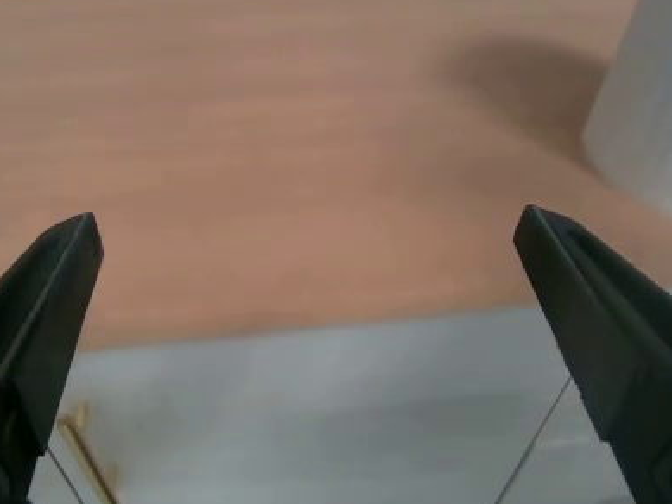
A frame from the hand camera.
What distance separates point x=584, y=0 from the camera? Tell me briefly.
In this image, the depth of point x=584, y=0 is roughly 60.0cm.
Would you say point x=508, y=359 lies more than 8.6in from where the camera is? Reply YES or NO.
YES
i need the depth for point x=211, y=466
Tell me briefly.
From where the picture was taken, point x=211, y=466 is about 43.7cm away.
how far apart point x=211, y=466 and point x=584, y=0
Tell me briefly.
The direct distance between point x=211, y=466 and point x=584, y=0 works out to 57.3cm.
